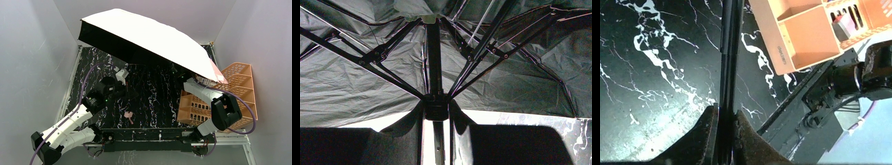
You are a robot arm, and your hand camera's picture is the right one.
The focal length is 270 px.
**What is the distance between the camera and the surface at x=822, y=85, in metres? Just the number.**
0.524

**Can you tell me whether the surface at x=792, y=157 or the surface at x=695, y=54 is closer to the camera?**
surface at x=695, y=54

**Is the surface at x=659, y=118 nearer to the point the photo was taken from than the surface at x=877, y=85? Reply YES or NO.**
YES.

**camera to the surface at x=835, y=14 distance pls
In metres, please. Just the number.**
0.585

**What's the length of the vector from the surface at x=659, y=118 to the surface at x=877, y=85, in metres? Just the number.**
0.347

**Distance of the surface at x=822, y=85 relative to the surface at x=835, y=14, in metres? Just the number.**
0.169

